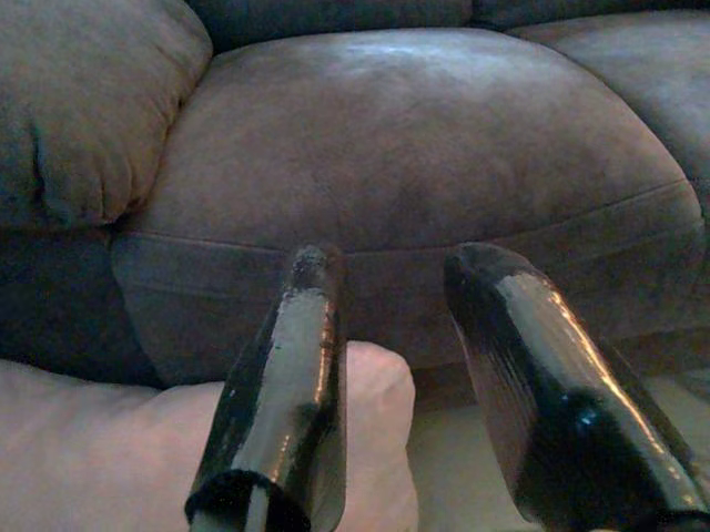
- depth at the surface at (280, 59): 54 cm
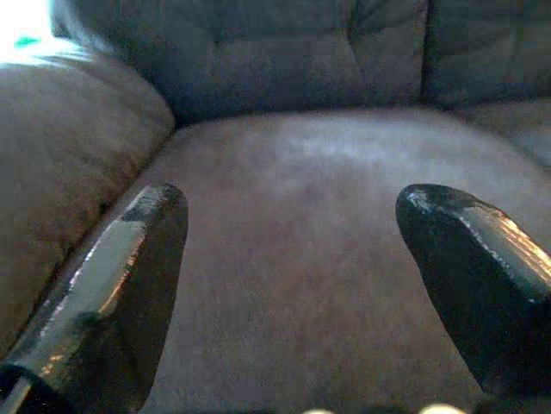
- depth at the surface at (306, 332): 22 cm
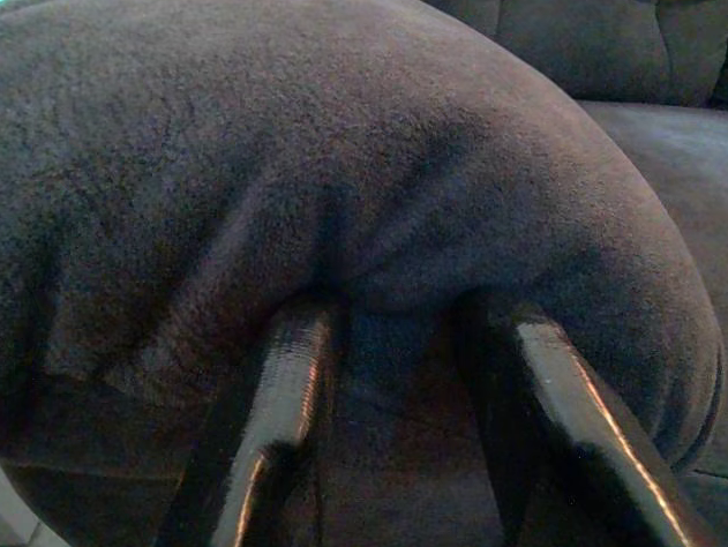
- depth at the surface at (64, 319): 8 cm
